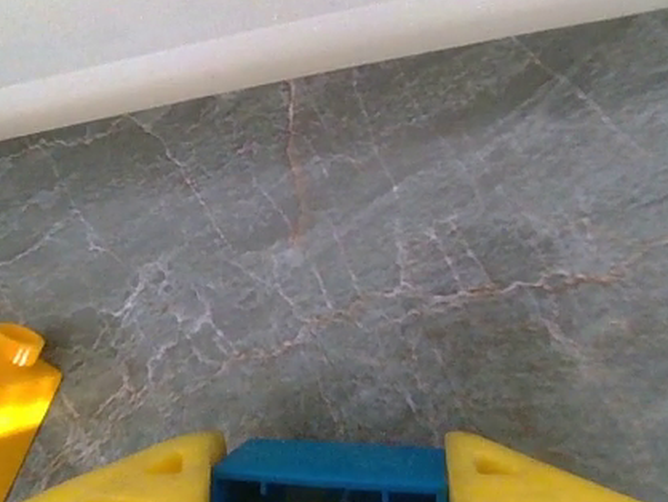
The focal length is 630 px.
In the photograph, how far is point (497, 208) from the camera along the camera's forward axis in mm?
106

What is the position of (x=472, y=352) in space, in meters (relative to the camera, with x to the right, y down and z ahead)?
(0.023, 0.017, 0.105)

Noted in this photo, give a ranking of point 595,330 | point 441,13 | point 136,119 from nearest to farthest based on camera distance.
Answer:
point 441,13 < point 595,330 < point 136,119

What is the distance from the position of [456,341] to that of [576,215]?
2.9 cm

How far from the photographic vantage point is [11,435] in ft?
0.375

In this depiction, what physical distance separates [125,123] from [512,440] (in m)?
0.092

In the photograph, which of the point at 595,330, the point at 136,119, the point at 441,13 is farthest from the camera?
the point at 136,119

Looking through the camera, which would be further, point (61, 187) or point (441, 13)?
point (61, 187)

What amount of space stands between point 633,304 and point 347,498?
0.179 ft

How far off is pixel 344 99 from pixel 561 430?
6.7cm

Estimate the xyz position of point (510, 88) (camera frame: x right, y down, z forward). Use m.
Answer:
(0.030, -0.028, 0.107)

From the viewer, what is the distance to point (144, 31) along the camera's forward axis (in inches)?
3.24

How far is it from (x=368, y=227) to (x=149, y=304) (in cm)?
4.4

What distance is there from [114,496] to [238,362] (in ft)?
0.142

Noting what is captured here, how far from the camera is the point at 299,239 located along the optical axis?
11.3 cm

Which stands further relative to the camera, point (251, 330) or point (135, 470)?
point (251, 330)

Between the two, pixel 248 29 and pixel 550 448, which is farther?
pixel 550 448

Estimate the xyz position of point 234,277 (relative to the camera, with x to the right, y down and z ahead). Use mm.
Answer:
(-18, 5, 115)

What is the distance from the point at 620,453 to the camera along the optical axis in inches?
3.91

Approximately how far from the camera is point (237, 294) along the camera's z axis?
115 millimetres

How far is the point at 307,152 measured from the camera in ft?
0.373

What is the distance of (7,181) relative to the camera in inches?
5.01

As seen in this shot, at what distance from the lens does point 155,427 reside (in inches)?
4.58
